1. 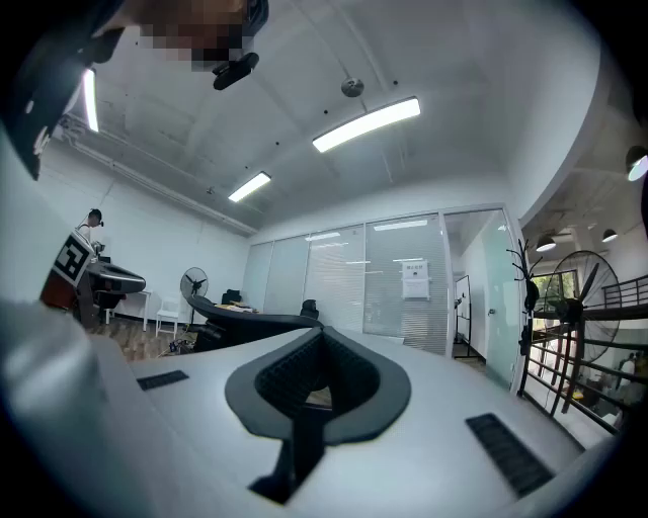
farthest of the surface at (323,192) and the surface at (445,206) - The surface at (323,192)
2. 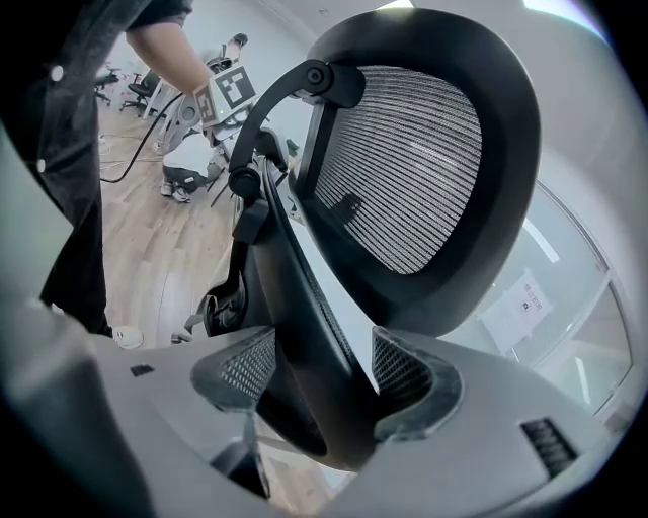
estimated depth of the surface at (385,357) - 0.09 m
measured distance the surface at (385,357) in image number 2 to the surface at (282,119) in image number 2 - 3.69 m
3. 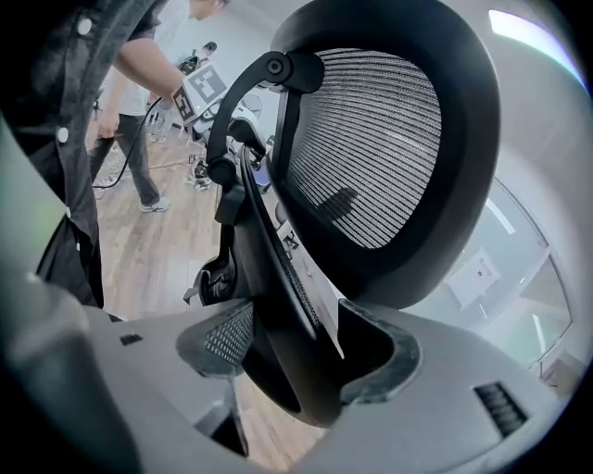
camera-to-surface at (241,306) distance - 0.09 m
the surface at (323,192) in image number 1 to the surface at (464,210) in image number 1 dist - 2.45 m
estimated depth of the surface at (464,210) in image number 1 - 1.53 m
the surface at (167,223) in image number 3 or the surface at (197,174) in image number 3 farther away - The surface at (197,174) in image number 3
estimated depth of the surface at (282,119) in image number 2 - 2.34 m
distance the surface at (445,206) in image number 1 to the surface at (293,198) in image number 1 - 3.06 m
